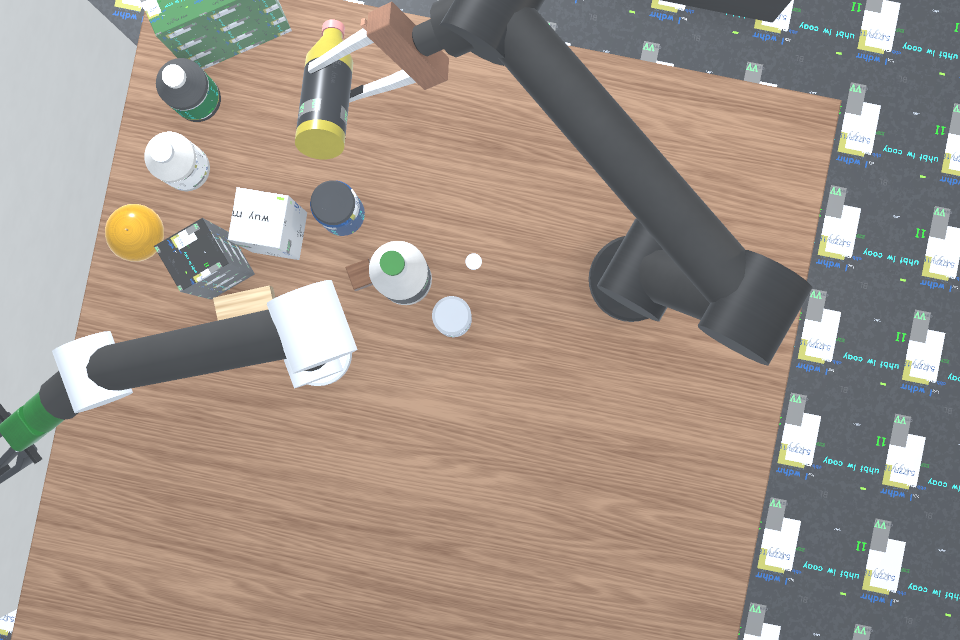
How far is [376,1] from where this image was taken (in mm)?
2673

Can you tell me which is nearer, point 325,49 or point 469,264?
point 325,49

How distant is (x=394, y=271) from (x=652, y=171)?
33.6 centimetres

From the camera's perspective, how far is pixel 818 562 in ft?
8.639

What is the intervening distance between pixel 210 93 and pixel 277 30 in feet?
0.454

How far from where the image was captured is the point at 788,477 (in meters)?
2.639

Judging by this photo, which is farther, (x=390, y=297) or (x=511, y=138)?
(x=511, y=138)

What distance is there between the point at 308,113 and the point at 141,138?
0.383m

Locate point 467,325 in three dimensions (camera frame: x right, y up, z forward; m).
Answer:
(-0.017, -0.007, 1.753)

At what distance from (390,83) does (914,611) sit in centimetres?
164.6

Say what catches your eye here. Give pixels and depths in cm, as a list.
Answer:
- bottle (325,99): 163.8 cm
- jar (337,207): 175.2 cm

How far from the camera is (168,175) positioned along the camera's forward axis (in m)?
1.776

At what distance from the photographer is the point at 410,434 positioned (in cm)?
187.8

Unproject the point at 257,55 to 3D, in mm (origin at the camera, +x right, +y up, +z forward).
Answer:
(-326, 387, 1898)

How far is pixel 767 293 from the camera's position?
4.804 feet

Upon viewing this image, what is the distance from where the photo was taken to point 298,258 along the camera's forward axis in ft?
6.153

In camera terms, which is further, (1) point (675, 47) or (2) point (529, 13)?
(1) point (675, 47)

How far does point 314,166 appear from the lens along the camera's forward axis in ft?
6.207
